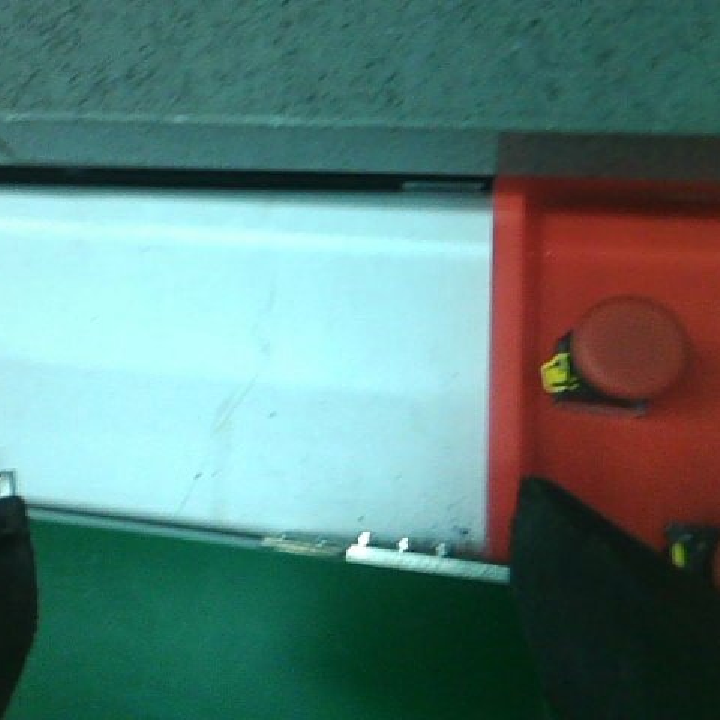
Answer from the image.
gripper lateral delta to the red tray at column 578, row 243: Right: 0.142 m.
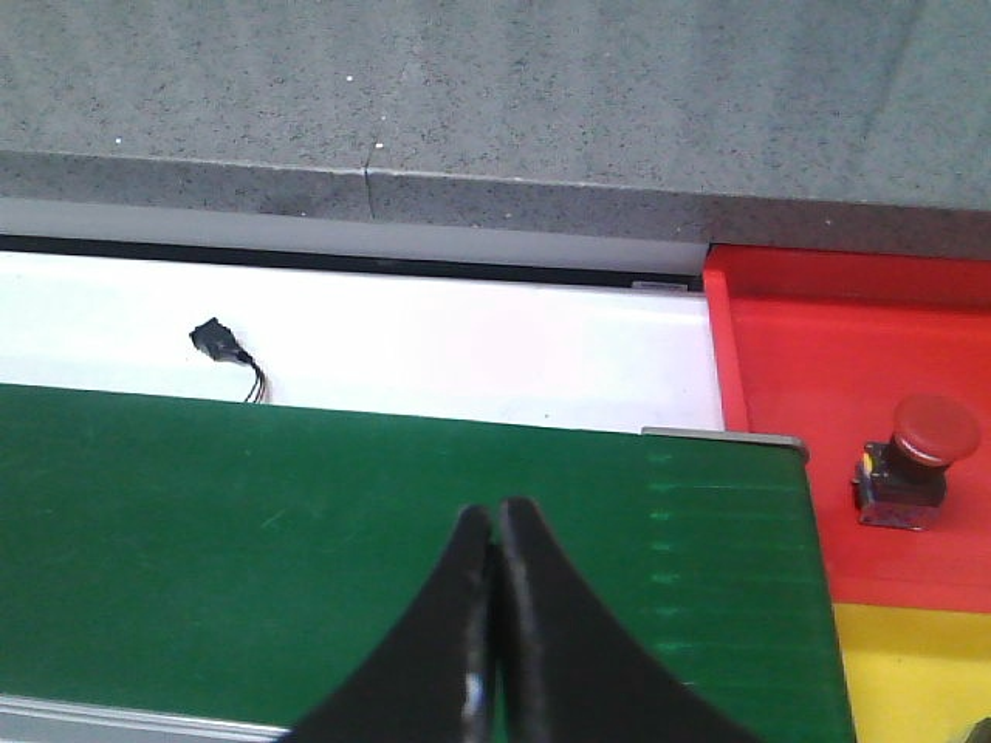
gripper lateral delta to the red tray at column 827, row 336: Right: 0.217 m.
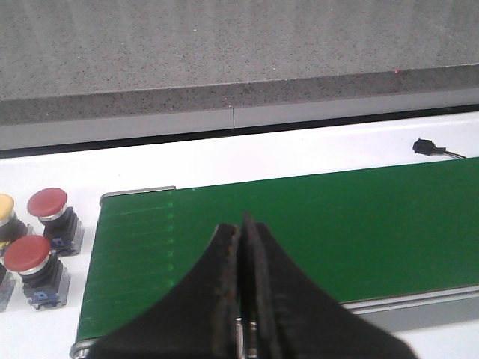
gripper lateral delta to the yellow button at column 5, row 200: Left: 0.237 m.
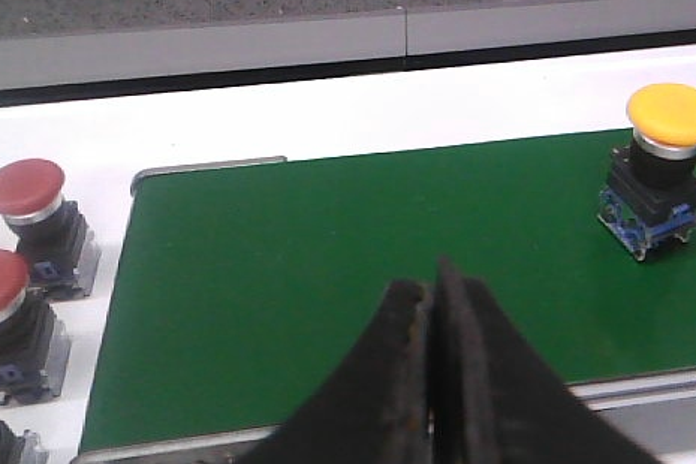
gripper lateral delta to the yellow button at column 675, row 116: Right: 0.104 m.
